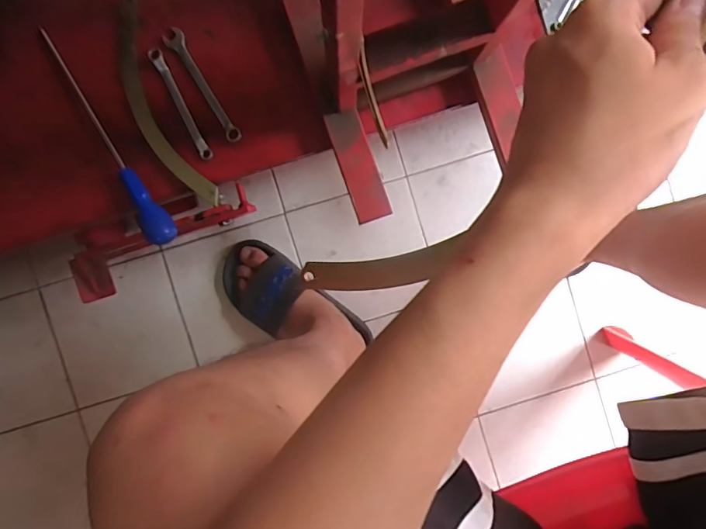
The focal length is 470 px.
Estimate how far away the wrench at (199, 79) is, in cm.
53.8
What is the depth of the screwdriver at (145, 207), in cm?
51.9
